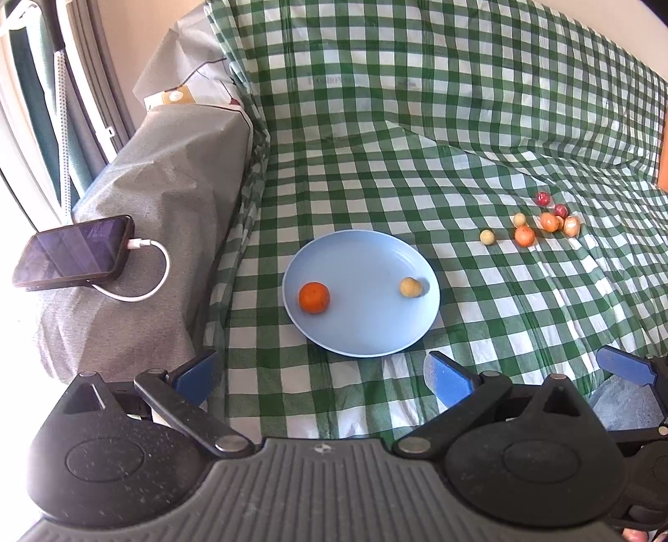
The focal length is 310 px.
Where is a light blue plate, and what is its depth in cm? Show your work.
Pixel: (363, 333)
Edges: (282, 290), (440, 297)
Span in the image = √((440 − 282)² + (297 − 290)²) = 158 px
True span ≈ 19.9 cm
Depth = focal length × true span / span in the image = 310 × 19.9 / 158 = 39.0 cm
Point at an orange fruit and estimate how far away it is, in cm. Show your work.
Pixel: (314, 297)
Edges: (297, 298), (330, 298)
Span in the image = 330 − 297 = 33 px
True span ≈ 3.9 cm
Depth = focal length × true span / span in the image = 310 × 3.9 / 33 = 36.6 cm
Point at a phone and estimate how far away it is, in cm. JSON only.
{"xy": [73, 252], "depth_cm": 23.0}
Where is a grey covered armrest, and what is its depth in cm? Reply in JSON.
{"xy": [167, 175], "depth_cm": 33.8}
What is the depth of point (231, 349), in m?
0.350
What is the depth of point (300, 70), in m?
0.554
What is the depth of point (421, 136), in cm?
59.0
